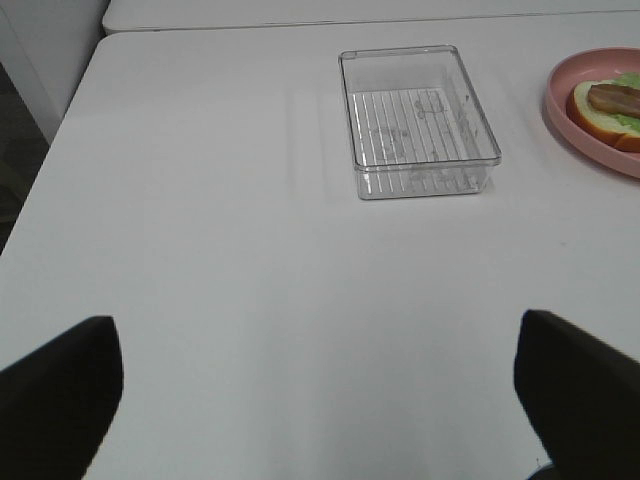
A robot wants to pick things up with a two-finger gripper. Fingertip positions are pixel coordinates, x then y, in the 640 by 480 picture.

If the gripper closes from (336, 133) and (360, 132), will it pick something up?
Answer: Yes

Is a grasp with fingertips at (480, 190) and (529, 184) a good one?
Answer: No

